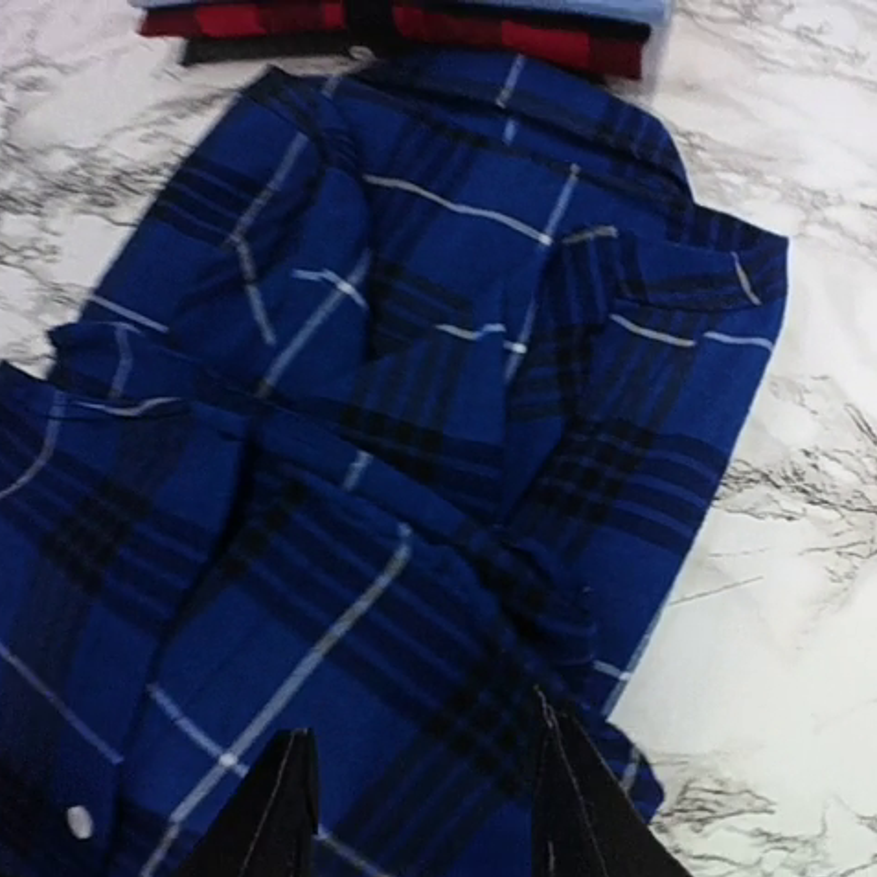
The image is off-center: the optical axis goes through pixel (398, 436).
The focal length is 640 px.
[request] From the gripper's fingertips, what is the position of the white button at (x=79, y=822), in millimeters? Axes: x right, y up, z forward.
[reply] (-113, -84, 81)
